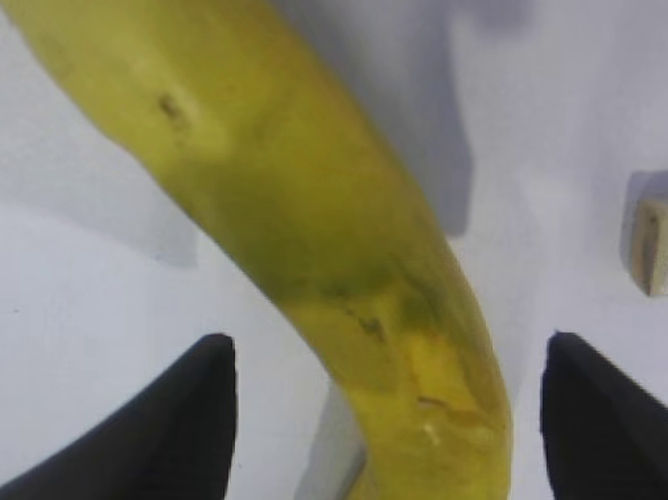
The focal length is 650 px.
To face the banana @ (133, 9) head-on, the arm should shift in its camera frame up.
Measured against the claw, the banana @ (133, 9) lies left.
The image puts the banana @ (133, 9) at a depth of 3.6 inches.
